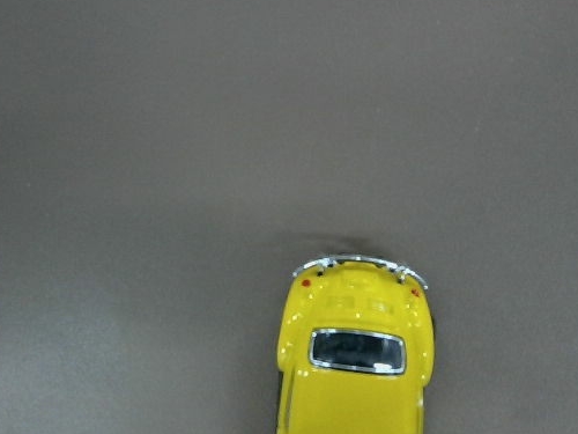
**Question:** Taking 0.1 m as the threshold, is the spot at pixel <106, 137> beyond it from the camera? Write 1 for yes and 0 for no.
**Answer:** 1

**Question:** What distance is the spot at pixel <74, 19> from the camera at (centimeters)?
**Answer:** Around 19.0 cm

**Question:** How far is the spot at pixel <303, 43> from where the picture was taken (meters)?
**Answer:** Around 0.182 m

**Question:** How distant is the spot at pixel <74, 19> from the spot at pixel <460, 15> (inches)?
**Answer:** Around 5.4 in

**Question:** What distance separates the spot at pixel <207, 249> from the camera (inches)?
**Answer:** Around 7.5 in

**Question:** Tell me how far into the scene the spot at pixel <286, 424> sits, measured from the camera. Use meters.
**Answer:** Around 0.162 m

